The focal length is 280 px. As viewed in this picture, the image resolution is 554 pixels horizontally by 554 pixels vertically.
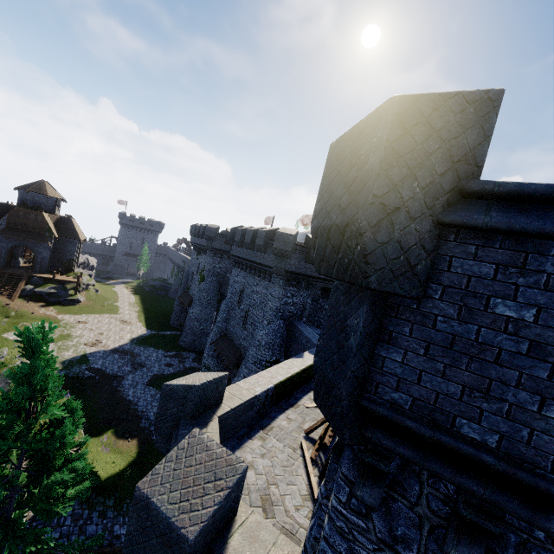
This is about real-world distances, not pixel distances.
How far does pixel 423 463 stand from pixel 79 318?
4657 centimetres

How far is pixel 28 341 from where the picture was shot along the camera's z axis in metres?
8.23

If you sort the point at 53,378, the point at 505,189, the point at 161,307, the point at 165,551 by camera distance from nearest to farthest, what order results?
1. the point at 505,189
2. the point at 165,551
3. the point at 53,378
4. the point at 161,307

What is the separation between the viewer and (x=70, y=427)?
8680 mm

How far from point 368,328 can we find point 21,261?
64.0 metres

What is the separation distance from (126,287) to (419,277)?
71312mm

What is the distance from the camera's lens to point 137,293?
6134 cm

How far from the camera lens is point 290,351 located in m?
21.3

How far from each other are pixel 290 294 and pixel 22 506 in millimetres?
17228

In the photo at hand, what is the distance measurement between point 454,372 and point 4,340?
129 ft

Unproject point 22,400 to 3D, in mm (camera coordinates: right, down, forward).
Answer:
(-7155, 3474, 7801)

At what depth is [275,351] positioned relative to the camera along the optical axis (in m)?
21.5

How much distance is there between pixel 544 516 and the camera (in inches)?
95.3

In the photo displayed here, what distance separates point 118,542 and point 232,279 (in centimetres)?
2045

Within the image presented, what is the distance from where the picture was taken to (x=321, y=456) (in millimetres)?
8625

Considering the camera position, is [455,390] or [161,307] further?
[161,307]

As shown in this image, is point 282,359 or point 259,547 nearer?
point 259,547

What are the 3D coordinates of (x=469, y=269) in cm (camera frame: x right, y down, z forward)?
(188, -7, 271)

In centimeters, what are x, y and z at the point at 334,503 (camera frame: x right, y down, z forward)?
(78, 307, 376)

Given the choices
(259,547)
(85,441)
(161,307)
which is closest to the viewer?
(259,547)

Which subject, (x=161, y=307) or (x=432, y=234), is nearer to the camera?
(x=432, y=234)

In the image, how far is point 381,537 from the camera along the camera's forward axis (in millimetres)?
3410

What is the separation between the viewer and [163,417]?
25.2 ft
